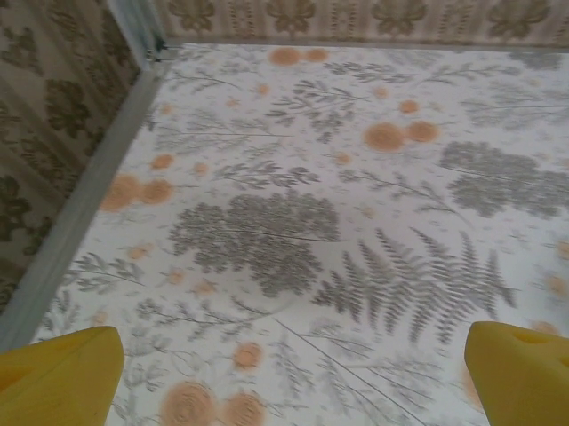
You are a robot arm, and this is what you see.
* **point-to-point distance the spot at (x=78, y=145)–the spot at (x=51, y=396) (inches):** 17.0
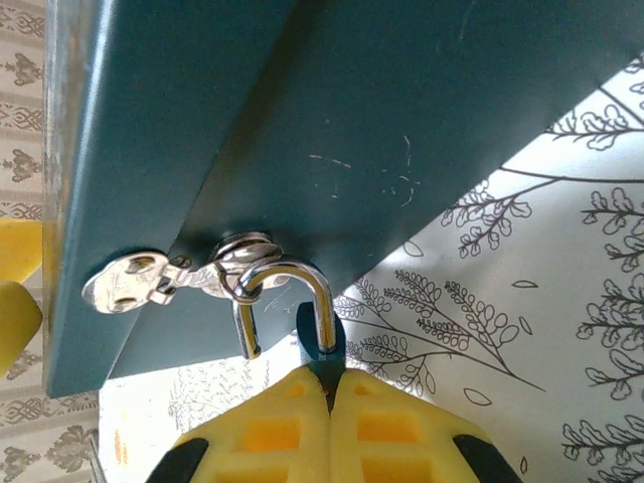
* **point-to-point distance the spot at (x=430, y=244)–the spot at (x=245, y=331) (inches):** 1.9
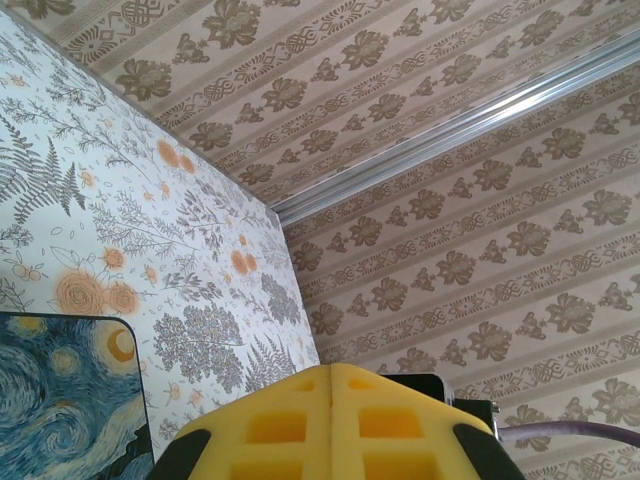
* **point-to-point distance the spot at (x=115, y=155)–the spot at (x=370, y=413) (inches):** 17.2
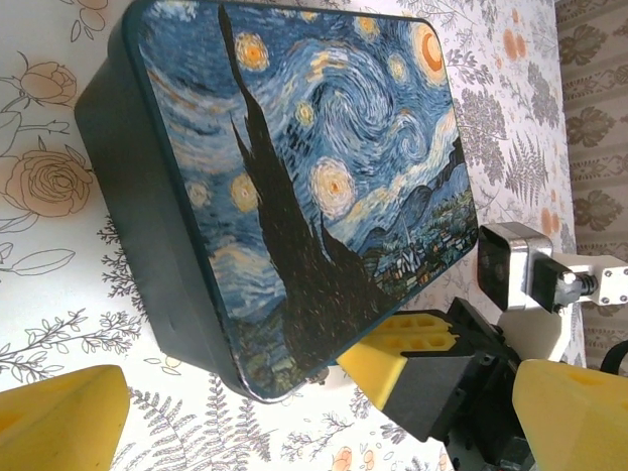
* **point-to-point distance the spot at (x=221, y=222)–the spot at (x=576, y=325) (inches):** 25.8
